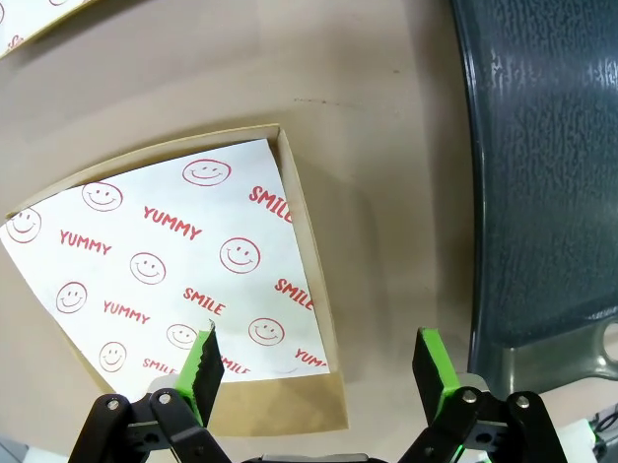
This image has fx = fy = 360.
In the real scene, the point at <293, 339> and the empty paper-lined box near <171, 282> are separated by 6.3 centimetres, point to point.
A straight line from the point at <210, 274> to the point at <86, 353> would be 8.0 centimetres long.
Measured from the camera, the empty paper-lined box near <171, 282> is 15.5 centimetres away.
